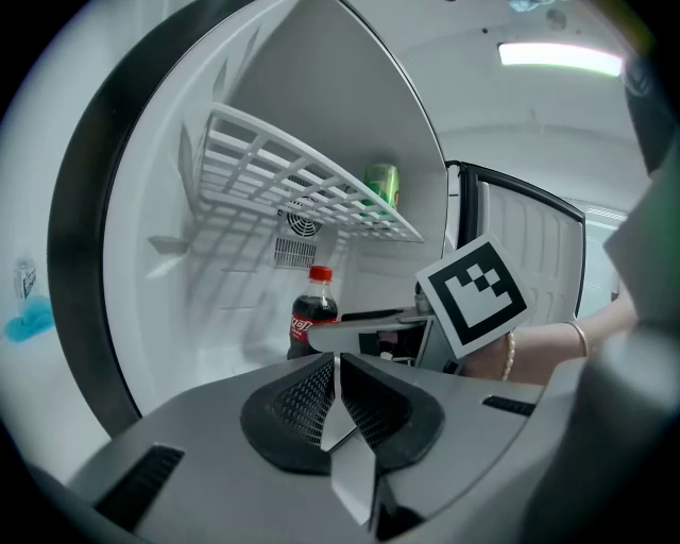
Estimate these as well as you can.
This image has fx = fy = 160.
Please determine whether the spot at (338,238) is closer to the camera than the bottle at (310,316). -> No.
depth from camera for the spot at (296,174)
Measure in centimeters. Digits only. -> 12.0
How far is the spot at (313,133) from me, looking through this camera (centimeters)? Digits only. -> 21.9
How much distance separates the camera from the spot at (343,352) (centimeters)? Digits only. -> 13.2
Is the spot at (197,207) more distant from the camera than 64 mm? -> Yes.
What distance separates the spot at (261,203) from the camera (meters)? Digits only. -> 0.208
